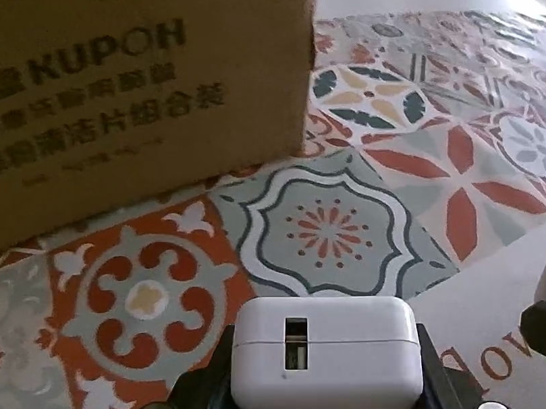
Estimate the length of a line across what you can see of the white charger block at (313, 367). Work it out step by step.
Actual size ≈ 4.3 cm
Edges: (231, 368), (421, 366)
Apparent size = √((421 - 231)² + (368 - 366)²) = 190 px
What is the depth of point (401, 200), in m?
0.221
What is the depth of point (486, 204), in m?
0.226
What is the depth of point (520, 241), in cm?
21.1
